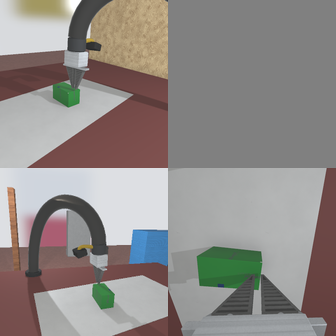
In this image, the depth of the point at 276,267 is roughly 8 in.
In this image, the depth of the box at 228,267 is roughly 6 in.
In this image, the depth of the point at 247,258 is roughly 6 in.
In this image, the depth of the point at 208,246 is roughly 8 in.
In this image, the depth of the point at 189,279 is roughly 9 in.
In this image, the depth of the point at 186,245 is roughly 8 in.
